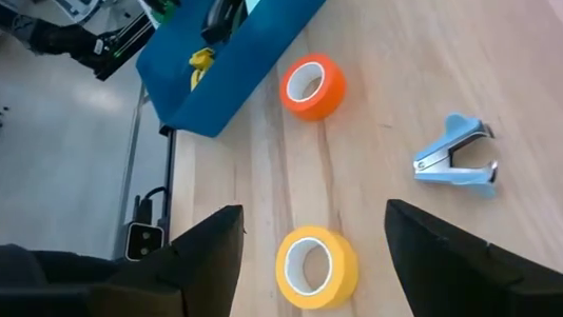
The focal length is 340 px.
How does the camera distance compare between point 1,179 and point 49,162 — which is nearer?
point 49,162

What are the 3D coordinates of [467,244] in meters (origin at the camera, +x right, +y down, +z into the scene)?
(0.040, 0.019, 0.074)

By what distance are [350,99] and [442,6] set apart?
10.8 cm

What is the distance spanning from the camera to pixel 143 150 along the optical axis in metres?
2.237

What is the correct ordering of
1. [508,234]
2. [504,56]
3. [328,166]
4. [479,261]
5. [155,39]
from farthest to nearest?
[155,39], [328,166], [504,56], [508,234], [479,261]

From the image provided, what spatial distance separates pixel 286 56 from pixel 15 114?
5.436 metres

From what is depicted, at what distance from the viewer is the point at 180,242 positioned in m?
0.075

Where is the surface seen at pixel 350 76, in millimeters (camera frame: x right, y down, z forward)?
(66, -79, 326)

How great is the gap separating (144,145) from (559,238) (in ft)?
7.603

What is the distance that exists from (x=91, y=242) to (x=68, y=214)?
1.811 ft

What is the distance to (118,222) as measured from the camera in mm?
2093

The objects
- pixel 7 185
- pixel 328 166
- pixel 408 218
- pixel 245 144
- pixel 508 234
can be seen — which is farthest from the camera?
pixel 7 185

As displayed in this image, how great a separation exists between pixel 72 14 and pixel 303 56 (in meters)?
3.434

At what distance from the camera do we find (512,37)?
244mm

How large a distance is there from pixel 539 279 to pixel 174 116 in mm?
359

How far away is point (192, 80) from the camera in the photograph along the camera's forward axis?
0.467 meters

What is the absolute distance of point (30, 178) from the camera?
3398 millimetres

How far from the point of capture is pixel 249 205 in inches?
13.85

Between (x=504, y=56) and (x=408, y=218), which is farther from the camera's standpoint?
(x=504, y=56)

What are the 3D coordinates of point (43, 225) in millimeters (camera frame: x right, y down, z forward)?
(-1981, 562, 2813)

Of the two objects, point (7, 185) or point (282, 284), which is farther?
point (7, 185)

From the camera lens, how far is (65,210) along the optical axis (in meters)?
2.650

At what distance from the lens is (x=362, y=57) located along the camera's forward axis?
0.325m
